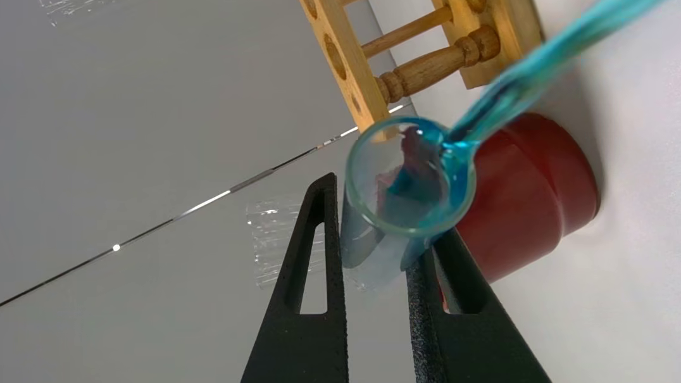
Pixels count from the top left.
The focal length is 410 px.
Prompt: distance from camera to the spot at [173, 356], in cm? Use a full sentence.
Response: The spot at [173, 356] has a depth from the camera of 41.5 cm.

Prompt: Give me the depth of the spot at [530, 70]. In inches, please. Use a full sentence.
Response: The camera is separated from the spot at [530, 70] by 7.6 in.

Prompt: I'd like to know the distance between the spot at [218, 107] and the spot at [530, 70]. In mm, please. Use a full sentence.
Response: The actual distance between the spot at [218, 107] and the spot at [530, 70] is close to 282 mm.

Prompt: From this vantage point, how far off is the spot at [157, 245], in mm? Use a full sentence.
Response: The range from the camera to the spot at [157, 245] is 396 mm.

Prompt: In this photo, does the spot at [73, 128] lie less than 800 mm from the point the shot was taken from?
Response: Yes.

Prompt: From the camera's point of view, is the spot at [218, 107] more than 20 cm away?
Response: Yes.

